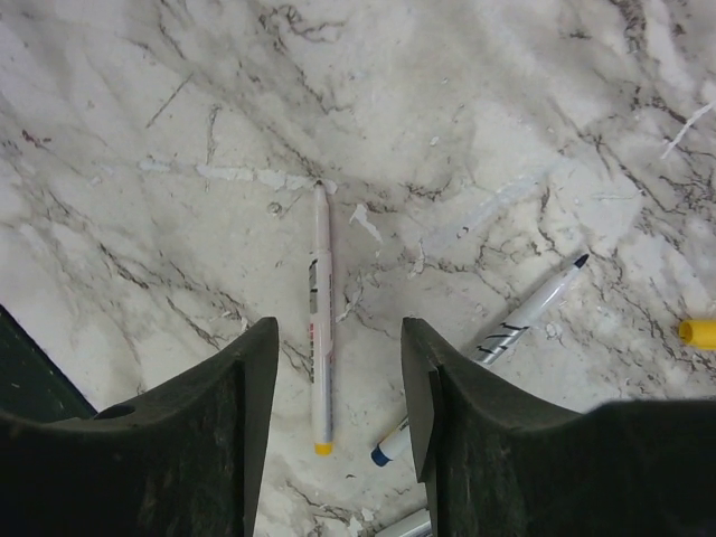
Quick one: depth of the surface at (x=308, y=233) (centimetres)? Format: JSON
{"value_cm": 19.8}
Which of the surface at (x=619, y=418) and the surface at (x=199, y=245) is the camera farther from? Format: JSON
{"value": "surface at (x=199, y=245)"}
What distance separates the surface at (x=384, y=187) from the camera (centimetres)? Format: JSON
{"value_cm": 19.0}
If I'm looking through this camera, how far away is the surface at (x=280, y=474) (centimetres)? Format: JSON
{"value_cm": 22.8}
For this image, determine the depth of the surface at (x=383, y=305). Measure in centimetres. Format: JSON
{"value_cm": 20.2}
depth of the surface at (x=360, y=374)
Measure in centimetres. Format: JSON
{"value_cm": 21.1}
